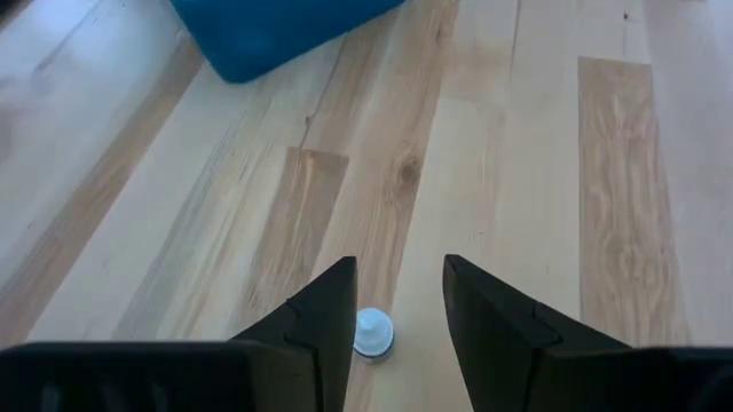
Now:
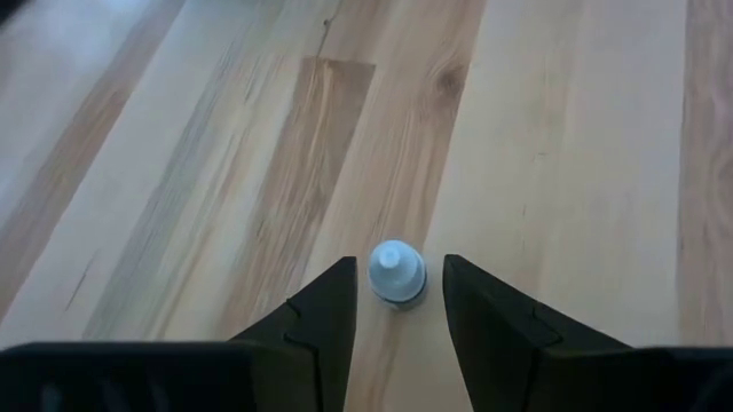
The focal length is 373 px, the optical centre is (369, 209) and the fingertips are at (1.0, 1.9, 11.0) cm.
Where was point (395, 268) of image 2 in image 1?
[371, 329]
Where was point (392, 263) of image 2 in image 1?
[369, 325]
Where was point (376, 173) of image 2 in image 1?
[350, 248]
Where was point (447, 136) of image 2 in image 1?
[407, 219]
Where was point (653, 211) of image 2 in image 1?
[562, 277]
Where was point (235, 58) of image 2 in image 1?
[229, 144]
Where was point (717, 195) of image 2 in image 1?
[605, 266]
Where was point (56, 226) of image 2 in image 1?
[57, 290]
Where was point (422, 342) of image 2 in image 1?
[392, 387]
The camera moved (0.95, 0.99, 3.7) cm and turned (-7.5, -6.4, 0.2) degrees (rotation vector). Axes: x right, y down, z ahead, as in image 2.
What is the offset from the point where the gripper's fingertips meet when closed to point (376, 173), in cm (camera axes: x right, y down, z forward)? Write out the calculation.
In image 1: (350, 248)
Lens distortion: small
With the camera's turn undone = (350, 248) rotated by (7.5, 6.4, -0.2) degrees = (392, 199)
Shift in y = 199 − 173 = 26 px
Pixels from centre = 199 − 209 = -10 px
Depth = (focal length × move down − pixels from centre × move ahead) ÷ shift = (373 × 0.99 − (-10) × 3.7) ÷ 26 = (369.27 − (-37)) ÷ 26 = 406.27 ÷ 26 = 15.6 cm
Right of the camera = (x − centre x) × depth ÷ focal length = (376 − 369) × 15.6 ÷ 373 = 0.3 cm
Down from the camera = (y − centre y) × depth ÷ focal length = (173 − 209) × 15.6 ÷ 373 = -1.5 cm
Offset = (right, down, depth) − fingertips = (0.3, -1.5, 15.6) − (1.0, 1.9, 11.0) = (-0.7, -3.4, 4.6) cm
Between the fingers? no
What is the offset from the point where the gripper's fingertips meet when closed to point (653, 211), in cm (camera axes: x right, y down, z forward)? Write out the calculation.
In image 1: (562, 277)
Lens distortion: small
With the camera's turn undone = (562, 277) rotated by (7.5, 6.4, -0.2) degrees = (615, 229)
Shift in x = 615 − 653 = -38 px
Pixels from centre = 615 − 369 = 246 px
Depth = (focal length × move right − pixels from centre × move ahead) ÷ shift = (373 × 0.95 − 246 × 3.7) ÷ (-38) = (354.35 − 910.2) ÷ (-38) = -555.85 ÷ (-38) = 14.6 cm
Right of the camera ≈ 11.3 cm
Down from the camera ≈ 0.1 cm
Offset = (right, down, depth) − fingertips = (11.3, 0.1, 14.6) − (1.0, 1.9, 11.0) = (10.3, -1.8, 3.6) cm
Between the fingers? no
